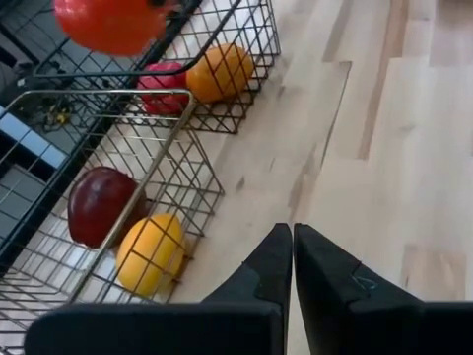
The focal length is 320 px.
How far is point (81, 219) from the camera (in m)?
0.32
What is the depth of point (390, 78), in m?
0.37
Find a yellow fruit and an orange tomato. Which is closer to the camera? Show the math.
Yellow fruit: at (149, 245), depth ~ 27.9 cm
Orange tomato: at (112, 26), depth ~ 19.9 cm
Depths: 19.9 < 27.9
Closer: orange tomato
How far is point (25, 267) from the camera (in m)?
0.39
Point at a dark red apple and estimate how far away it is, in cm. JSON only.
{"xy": [103, 188], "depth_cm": 32.5}
